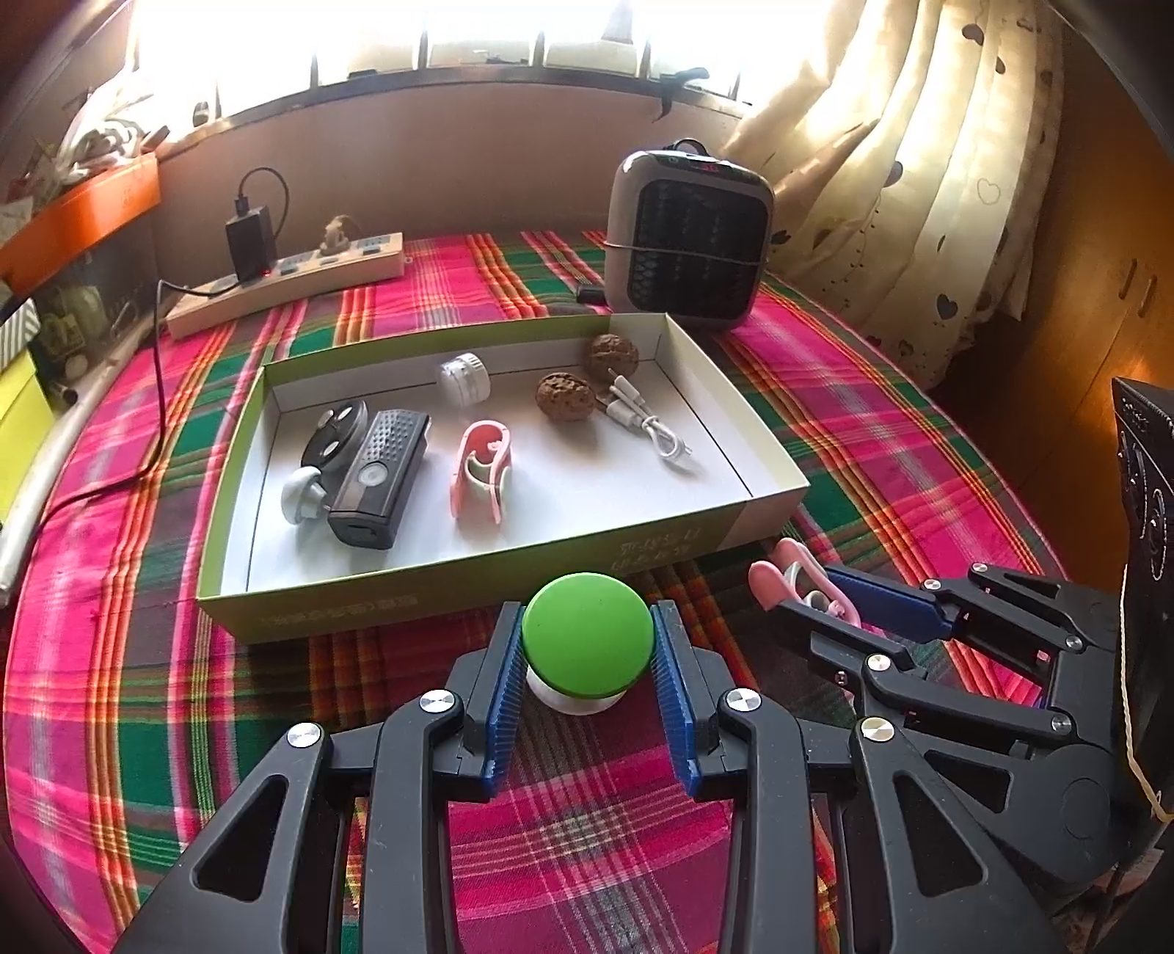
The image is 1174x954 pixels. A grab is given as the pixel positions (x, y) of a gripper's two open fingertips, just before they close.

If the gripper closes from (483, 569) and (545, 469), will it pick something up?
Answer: No

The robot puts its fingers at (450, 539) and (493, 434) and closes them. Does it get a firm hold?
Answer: Yes

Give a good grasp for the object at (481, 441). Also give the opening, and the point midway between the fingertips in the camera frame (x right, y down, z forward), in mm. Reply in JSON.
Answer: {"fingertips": [[459, 536], [525, 448]], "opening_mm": 58, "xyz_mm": [-40, -5, 192]}

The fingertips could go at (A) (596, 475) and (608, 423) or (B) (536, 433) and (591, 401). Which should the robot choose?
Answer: B

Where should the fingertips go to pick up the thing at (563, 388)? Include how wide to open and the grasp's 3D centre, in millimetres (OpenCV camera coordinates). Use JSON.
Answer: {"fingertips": [[515, 400], [619, 427]], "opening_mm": 56, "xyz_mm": [-11, -44, 229]}

